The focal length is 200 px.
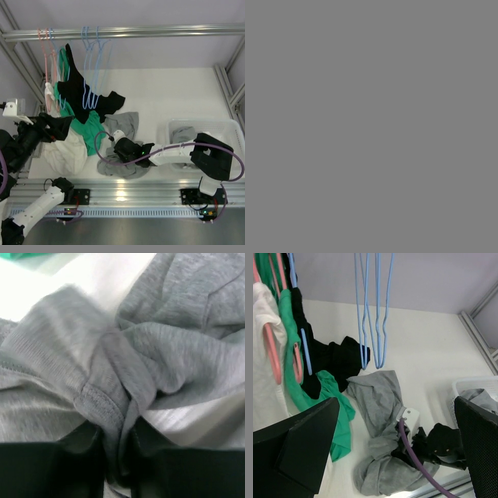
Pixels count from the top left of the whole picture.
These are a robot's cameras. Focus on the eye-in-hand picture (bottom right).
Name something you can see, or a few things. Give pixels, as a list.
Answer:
- blue hangers (375,319)

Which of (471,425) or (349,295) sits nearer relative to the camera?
(471,425)

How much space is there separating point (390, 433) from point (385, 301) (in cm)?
56.6

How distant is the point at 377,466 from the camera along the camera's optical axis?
485 mm

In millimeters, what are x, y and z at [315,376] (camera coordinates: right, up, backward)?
(-166, -2, -567)

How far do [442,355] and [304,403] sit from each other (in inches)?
25.00

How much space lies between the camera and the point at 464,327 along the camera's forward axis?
99.9 centimetres

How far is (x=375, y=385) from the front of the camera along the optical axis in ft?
1.977

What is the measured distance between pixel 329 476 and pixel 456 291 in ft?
2.948

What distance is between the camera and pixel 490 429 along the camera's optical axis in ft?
0.284

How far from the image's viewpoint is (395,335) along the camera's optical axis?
2.670ft

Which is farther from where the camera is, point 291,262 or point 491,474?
point 291,262

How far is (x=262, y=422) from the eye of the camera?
0.345 meters

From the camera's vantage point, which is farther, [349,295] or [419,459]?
[349,295]

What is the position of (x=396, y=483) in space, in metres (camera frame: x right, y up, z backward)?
(0.049, -0.258, -0.469)

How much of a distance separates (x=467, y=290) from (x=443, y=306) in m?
0.131

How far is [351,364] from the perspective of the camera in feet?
2.108

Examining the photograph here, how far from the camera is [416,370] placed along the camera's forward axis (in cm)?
74.7
